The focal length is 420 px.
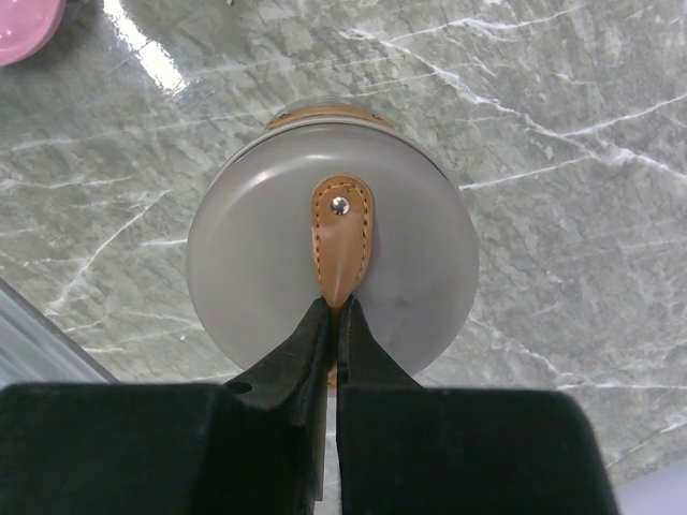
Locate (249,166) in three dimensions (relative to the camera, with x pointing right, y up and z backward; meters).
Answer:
(-0.033, 0.028, -0.135)

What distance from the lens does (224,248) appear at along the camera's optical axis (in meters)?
0.141

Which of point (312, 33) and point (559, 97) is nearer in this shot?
point (312, 33)

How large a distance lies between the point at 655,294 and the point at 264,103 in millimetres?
353

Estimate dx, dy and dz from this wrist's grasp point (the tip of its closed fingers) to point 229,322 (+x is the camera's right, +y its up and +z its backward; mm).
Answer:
(-39, -6, -2)

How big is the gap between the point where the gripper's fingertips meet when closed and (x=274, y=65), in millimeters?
182

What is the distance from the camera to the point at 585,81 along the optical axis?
279 millimetres

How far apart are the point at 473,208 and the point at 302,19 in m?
0.172

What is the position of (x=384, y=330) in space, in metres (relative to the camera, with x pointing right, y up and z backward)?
(0.012, -0.027, -0.152)

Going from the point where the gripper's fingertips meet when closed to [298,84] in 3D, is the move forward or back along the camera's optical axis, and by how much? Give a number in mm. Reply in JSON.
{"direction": "forward", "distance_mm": 119}

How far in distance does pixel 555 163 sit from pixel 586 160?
23 millimetres

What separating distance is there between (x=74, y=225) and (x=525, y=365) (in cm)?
38.3

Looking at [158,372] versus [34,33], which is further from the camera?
[158,372]

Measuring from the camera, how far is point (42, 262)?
12.06 inches

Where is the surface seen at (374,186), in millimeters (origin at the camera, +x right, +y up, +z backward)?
(7, 22, -134)

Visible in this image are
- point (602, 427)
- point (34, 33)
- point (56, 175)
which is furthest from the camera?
point (602, 427)

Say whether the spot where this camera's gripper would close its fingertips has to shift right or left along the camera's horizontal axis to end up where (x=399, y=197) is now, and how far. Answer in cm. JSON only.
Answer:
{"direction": "right", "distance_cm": 2.1}

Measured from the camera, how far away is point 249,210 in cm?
13.7

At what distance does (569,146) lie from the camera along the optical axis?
29.7 cm

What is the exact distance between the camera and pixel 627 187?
1.029 feet

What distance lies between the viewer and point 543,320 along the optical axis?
36.0 centimetres

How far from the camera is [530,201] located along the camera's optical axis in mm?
313

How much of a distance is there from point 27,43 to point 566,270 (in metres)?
0.390

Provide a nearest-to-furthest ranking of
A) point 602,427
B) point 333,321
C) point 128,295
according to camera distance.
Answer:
point 333,321, point 128,295, point 602,427

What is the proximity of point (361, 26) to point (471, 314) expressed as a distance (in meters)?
0.233

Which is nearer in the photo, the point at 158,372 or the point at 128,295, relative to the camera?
the point at 128,295

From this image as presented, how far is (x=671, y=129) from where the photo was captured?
0.297 metres
